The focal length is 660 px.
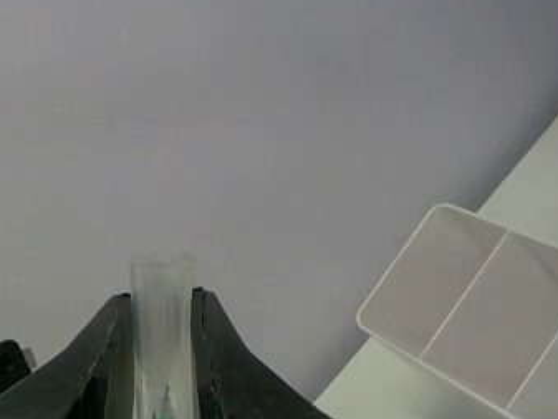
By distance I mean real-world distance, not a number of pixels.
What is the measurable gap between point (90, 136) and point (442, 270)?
313mm

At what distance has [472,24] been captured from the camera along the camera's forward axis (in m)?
0.620

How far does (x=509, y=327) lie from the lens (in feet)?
1.314

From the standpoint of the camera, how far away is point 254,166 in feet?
1.973

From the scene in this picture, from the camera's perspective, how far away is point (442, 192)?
25.66 inches

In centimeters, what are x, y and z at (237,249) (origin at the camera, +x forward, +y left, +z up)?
(61.6, 4.0, -3.7)

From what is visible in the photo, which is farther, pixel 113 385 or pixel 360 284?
pixel 360 284

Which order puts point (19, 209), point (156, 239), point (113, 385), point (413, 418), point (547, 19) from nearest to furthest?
point (113, 385)
point (413, 418)
point (19, 209)
point (156, 239)
point (547, 19)

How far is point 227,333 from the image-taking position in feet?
0.385

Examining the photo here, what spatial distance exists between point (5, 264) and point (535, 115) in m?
0.513

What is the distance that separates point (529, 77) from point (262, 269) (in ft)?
1.001

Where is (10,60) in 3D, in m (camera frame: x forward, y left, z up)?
(0.527, 0.225, 0.126)

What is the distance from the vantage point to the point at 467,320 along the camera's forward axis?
391 mm

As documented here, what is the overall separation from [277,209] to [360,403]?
0.612ft

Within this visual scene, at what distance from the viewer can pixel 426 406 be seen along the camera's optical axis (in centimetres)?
51.6

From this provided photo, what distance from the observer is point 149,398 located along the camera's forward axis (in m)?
0.151

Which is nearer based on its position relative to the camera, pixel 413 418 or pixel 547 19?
pixel 413 418

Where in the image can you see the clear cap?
[161, 274]
